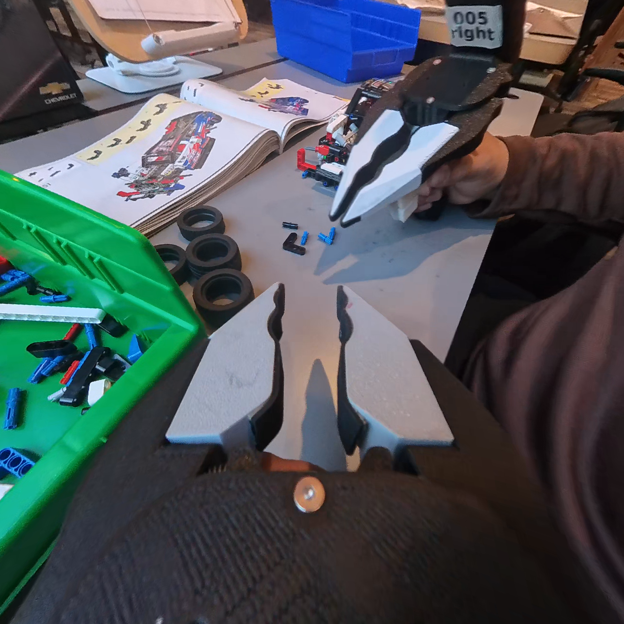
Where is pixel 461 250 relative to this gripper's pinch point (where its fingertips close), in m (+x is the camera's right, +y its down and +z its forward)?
(0.154, -0.049, 0.118)

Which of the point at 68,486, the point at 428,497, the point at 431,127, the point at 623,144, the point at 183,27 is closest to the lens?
the point at 428,497

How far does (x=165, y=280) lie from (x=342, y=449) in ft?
0.439

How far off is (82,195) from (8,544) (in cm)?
30.6

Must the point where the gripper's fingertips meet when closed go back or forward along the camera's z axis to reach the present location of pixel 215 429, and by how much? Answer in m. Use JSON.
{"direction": "back", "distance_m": 0.087}

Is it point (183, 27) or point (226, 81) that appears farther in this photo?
point (226, 81)

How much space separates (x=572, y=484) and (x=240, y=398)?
0.186 metres

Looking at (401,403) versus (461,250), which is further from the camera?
(461,250)

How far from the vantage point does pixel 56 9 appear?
62.98 inches

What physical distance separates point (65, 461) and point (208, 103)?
46.6 centimetres

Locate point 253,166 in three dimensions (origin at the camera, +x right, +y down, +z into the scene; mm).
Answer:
(-74, -185, 333)

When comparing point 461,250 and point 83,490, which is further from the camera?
point 461,250

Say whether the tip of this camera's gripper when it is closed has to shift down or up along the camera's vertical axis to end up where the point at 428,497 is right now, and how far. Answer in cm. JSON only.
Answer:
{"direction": "down", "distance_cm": 5.0}

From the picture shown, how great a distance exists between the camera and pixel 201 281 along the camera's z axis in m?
0.198

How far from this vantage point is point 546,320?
0.698 ft

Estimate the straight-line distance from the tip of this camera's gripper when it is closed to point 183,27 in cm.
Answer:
58.3

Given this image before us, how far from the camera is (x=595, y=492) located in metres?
0.131

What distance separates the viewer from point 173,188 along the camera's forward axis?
0.908 ft

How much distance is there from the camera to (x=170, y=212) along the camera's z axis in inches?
10.41

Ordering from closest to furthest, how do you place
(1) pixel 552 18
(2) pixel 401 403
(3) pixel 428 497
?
(3) pixel 428 497 < (2) pixel 401 403 < (1) pixel 552 18

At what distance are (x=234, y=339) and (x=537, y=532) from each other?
0.088 metres

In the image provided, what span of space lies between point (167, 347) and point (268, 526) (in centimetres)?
11.1

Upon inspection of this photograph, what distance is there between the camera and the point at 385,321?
103 millimetres

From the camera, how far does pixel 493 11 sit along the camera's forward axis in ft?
0.544

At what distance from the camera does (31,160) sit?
12.58 inches

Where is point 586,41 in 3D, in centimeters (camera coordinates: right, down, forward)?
(234.7, -231.4, 223.7)

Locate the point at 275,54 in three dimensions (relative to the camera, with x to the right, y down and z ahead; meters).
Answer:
(-0.096, -0.676, 0.687)
